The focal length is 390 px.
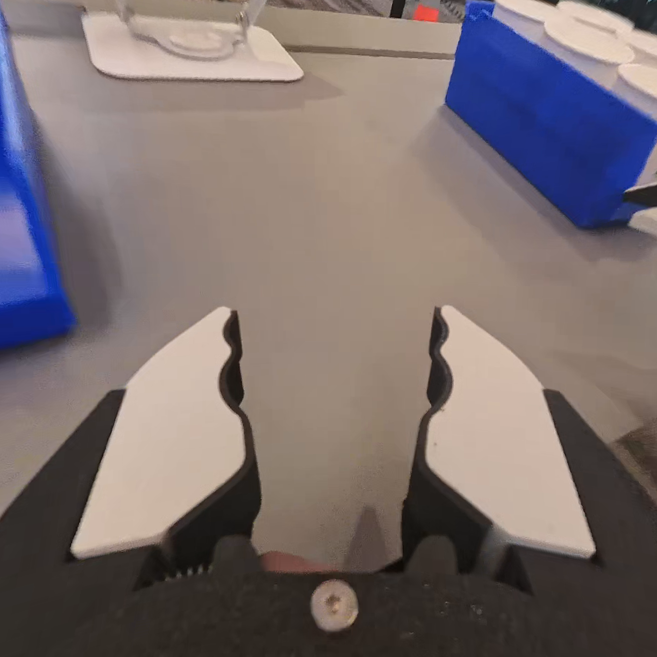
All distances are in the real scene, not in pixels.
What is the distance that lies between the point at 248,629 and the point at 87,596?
0.025 meters

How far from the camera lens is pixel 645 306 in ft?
1.039

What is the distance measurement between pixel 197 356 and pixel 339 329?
0.503 feet

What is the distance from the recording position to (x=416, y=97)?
1.672 feet

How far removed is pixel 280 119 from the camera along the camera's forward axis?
407 mm

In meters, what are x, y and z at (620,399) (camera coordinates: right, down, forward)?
(0.194, 0.047, 0.250)

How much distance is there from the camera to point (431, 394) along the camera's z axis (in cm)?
10.5

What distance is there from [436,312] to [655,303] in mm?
320

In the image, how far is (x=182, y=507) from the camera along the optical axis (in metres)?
0.065

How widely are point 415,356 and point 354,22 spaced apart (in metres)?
0.670

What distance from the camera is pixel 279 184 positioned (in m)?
0.336

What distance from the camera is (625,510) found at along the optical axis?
62 millimetres

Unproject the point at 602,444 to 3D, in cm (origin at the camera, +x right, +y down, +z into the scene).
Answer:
(5.4, 2.3, 7.4)

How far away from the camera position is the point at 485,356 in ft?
0.325

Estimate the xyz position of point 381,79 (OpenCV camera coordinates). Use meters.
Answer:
(0.073, -0.337, 0.527)

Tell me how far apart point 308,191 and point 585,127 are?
9.95 inches

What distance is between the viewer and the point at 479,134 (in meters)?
0.465

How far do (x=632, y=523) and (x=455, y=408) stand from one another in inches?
1.35
